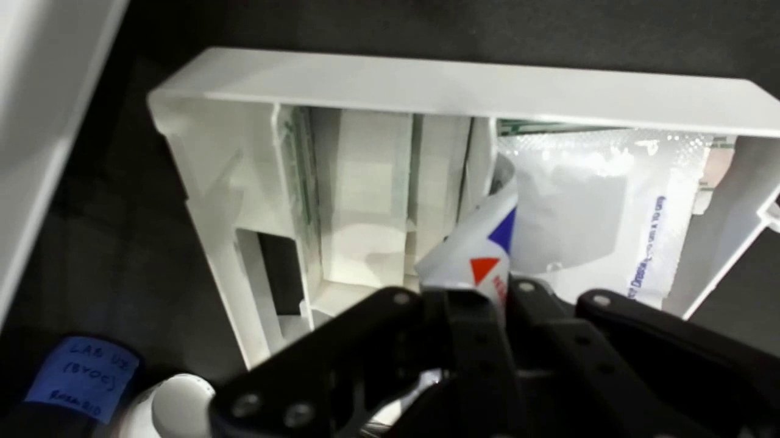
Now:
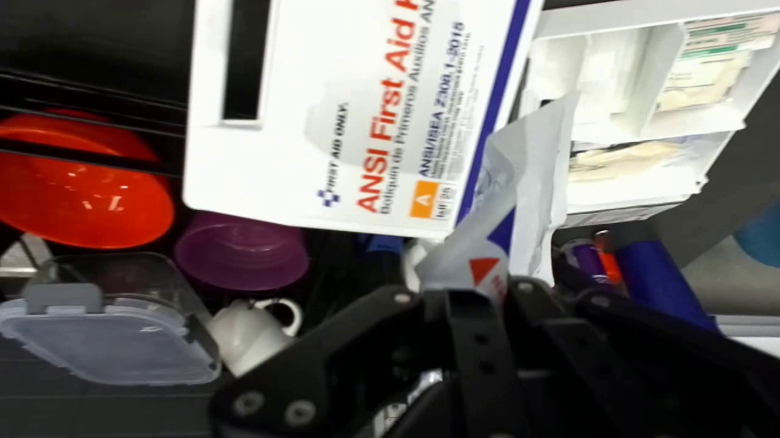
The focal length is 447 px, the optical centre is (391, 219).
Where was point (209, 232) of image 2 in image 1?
out of view
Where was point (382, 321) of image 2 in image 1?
on the gripper
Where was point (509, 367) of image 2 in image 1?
on the gripper
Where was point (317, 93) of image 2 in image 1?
out of view
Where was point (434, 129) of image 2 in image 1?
out of view
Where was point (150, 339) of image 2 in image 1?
out of view
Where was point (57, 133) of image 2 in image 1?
out of view
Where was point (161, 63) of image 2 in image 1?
out of view
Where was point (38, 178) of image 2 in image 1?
out of view
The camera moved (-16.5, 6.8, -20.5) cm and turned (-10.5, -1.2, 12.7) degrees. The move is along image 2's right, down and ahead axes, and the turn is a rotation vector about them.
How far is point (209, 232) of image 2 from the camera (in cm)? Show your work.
Match in image 1: out of view, so can't triangulate
Depth ≈ 39.4 cm
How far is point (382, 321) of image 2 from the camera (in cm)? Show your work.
Match in image 1: it moves with the camera, so can't triangulate
Depth ≈ 10.8 cm
